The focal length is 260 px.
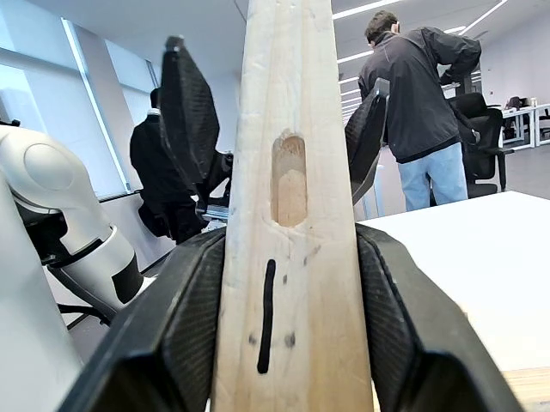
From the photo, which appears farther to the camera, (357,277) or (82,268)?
(82,268)

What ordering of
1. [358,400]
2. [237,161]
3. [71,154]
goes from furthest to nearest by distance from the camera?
[71,154] → [237,161] → [358,400]

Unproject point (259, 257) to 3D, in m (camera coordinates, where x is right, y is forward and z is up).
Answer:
(-0.008, 0.076, -0.012)

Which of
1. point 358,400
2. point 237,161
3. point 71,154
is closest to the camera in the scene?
point 358,400

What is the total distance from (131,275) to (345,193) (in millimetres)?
292

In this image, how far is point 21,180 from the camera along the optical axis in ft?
0.684

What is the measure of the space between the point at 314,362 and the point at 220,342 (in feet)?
0.082

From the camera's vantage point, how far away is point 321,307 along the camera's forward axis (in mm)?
70

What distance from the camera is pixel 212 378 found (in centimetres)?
6.7

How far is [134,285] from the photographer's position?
293 mm

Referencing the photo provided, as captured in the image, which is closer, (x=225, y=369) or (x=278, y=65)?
(x=225, y=369)

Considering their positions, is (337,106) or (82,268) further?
(82,268)

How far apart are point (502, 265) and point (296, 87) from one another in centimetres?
48.6

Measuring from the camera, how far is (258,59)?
0.349 ft

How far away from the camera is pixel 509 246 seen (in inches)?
18.29

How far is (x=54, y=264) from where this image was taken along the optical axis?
9.59 inches

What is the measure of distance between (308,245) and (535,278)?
1.516ft

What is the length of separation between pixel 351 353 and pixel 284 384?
0.061 feet

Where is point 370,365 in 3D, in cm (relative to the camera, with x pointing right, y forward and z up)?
(2.2, 6.8, -3.8)

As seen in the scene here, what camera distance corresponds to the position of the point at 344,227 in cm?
7.8

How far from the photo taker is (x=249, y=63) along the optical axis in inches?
4.18

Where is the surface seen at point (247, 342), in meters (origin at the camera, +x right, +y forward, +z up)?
(-0.010, 0.068, -0.033)

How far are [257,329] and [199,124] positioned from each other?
0.083 metres
